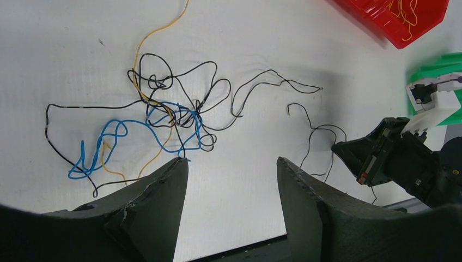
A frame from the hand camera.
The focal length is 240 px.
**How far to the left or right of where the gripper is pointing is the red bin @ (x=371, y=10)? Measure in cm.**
20.6 centimetres right or so.

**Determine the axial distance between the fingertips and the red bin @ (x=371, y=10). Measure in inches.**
Approx. 11.3 inches.

